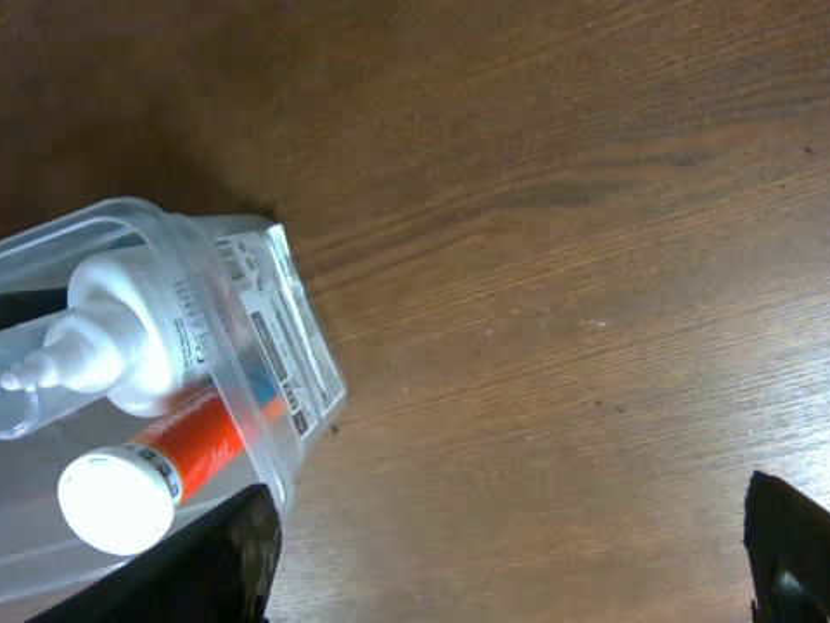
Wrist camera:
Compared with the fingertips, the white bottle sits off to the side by 124 millimetres left.
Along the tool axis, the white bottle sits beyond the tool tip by 91 millimetres.
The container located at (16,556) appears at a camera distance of 365 millimetres.
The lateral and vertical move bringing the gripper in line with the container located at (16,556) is 312 millimetres left and 227 millimetres down.
